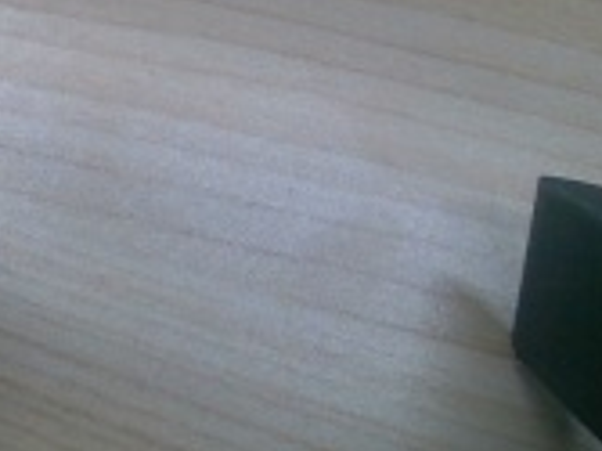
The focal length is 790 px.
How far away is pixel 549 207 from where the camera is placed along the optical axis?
0.068 meters

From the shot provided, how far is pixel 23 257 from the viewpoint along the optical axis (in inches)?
2.95

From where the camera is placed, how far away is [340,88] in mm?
90

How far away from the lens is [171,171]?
0.082 metres

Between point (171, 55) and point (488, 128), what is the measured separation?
36 mm

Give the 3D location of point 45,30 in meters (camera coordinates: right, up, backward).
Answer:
(-0.029, 0.023, -0.086)

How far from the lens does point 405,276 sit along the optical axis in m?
0.083

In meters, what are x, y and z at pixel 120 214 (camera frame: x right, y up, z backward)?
(-0.018, 0.001, -0.079)

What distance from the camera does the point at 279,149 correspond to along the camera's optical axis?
0.281 feet

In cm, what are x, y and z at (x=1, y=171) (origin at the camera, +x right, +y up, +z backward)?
(-3.1, 0.6, -7.8)

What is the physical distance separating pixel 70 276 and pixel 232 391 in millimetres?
19

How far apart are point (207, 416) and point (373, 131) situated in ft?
0.118

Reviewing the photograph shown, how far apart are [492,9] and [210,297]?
50mm

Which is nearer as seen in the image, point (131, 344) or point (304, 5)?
point (131, 344)

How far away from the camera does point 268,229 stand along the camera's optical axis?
82 mm

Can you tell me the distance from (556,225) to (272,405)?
0.029m

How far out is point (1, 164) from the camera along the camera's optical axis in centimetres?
7.8

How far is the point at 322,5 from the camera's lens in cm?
9.5
